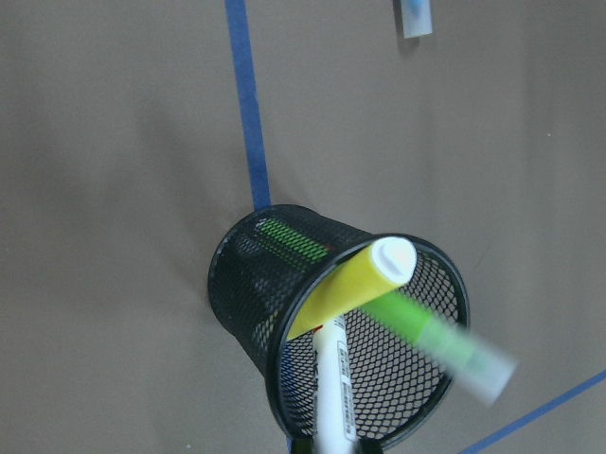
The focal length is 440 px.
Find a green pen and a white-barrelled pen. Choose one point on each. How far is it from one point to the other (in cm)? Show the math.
Green pen: pixel (417, 326), depth ≈ 17.0 cm
White-barrelled pen: pixel (333, 398), depth ≈ 17.0 cm
Difference across the image ≈ 4.3 cm
Depth difference = 17.0 - 17.0 = 0.0 cm
Straight-line distance = sqrt(difference across the image^2 + depth difference^2) = sqrt(4.3^2 + 0.0^2) = 4.3 cm
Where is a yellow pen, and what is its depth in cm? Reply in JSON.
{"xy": [346, 288], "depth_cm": 16.0}
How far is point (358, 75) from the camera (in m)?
0.244
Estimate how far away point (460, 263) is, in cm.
30.8
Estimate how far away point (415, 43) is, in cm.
25.5
